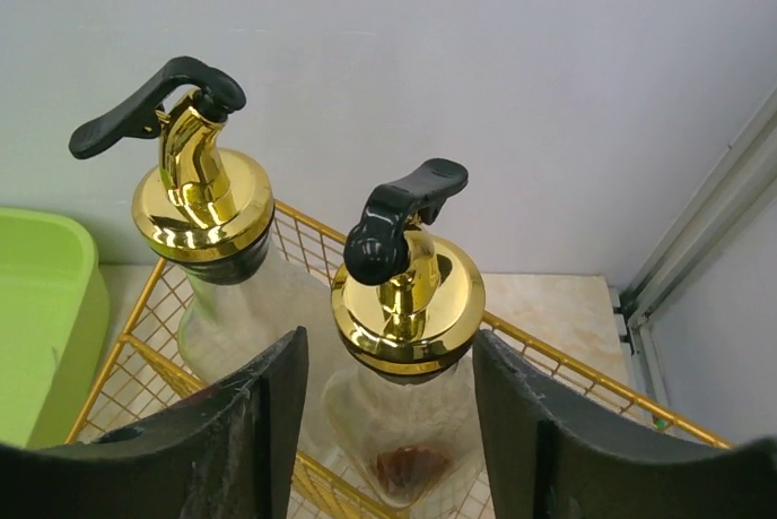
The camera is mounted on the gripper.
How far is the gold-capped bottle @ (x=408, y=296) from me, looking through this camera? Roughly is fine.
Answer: 12 cm
